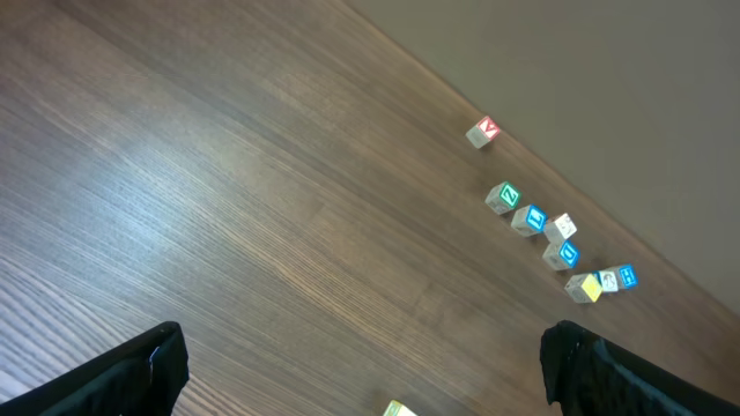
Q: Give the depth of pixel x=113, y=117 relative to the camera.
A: 15.8 in.
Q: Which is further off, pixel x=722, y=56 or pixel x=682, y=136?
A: Pixel x=682, y=136.
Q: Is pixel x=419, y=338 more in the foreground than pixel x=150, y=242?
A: No.
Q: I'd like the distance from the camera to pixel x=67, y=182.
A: 14.5 in.
